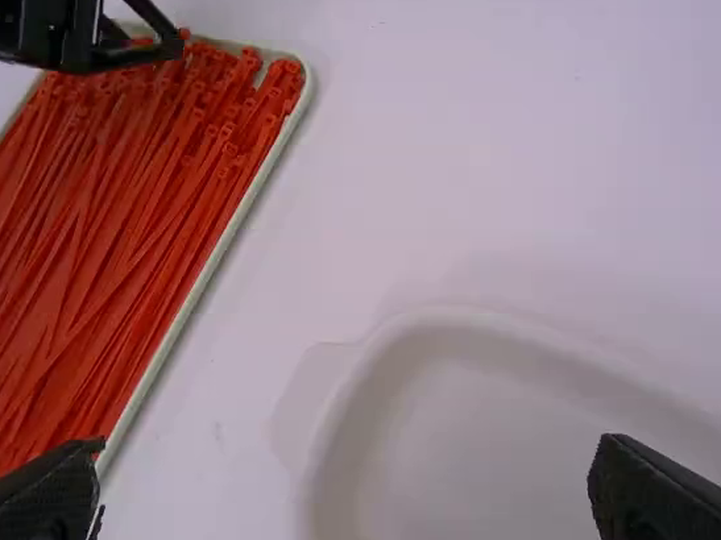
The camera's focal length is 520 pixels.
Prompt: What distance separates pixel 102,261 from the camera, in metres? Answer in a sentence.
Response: Measured from the camera, pixel 102,261 is 0.339 metres away.

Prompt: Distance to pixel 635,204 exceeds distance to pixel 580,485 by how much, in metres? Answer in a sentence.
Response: The camera's distance to pixel 635,204 is greater than its distance to pixel 580,485 by 0.042 metres.

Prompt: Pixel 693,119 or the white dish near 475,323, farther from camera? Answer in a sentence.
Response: For pixel 693,119 versus the white dish near 475,323, the deeper object is pixel 693,119.

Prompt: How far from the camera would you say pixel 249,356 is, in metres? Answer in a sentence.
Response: By my estimate, pixel 249,356 is 0.300 metres from the camera.

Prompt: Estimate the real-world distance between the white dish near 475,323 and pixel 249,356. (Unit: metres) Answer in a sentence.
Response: Going straight from the white dish near 475,323 to pixel 249,356 covers 0.136 metres.

